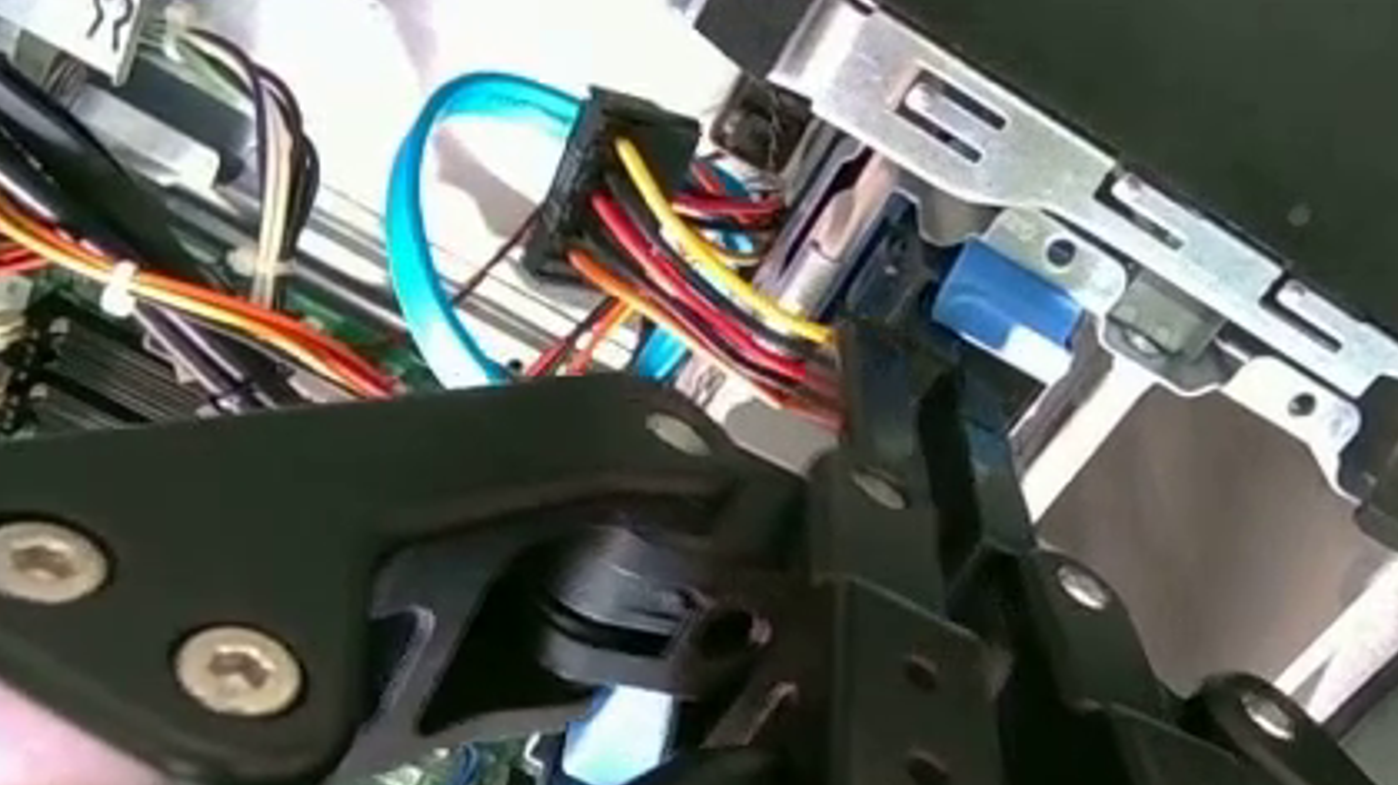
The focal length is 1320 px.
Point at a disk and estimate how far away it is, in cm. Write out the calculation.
Location: (1003, 297)
Endpoints: (947, 275), (1072, 344)
Span in the image = √((1072 - 947)² + (344 - 275)²) = 143 px
Real span ≈ 1.7 cm
Distance = focal length · real span / span in the image = 1320 · 1.7 / 143 = 15.7 cm
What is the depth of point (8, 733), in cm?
6.6
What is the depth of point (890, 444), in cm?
13.3
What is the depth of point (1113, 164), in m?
0.133
